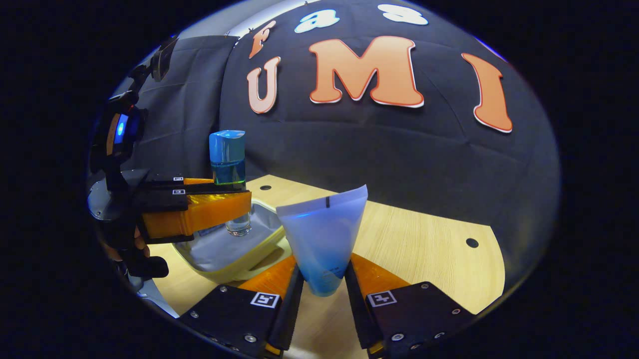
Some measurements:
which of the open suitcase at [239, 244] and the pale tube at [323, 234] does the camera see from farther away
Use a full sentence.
As for the open suitcase at [239, 244] and the pale tube at [323, 234], the farther away is the open suitcase.
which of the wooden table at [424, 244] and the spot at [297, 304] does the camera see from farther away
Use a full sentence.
As for the wooden table at [424, 244] and the spot at [297, 304], the farther away is the wooden table at [424, 244].
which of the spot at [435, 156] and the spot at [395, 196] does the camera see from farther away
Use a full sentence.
As for the spot at [435, 156] and the spot at [395, 196], the farther away is the spot at [395, 196].
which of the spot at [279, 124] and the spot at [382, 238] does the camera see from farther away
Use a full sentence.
As for the spot at [279, 124] and the spot at [382, 238], the farther away is the spot at [279, 124].
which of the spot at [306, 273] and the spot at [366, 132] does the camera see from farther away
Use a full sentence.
As for the spot at [306, 273] and the spot at [366, 132], the farther away is the spot at [366, 132].
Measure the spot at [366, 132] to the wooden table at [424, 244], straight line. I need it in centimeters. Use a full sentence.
Taking depth into account, the spot at [366, 132] and the wooden table at [424, 244] are 40.5 cm apart.
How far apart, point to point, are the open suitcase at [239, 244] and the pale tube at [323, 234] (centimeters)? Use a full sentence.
In the real scene, the open suitcase at [239, 244] and the pale tube at [323, 234] are separated by 36.6 cm, point to point.
